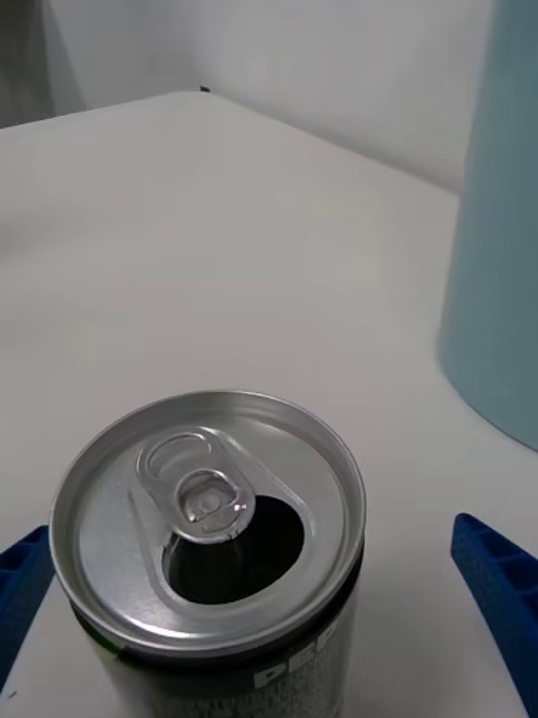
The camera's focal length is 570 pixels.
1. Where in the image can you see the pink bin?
not visible
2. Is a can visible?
yes
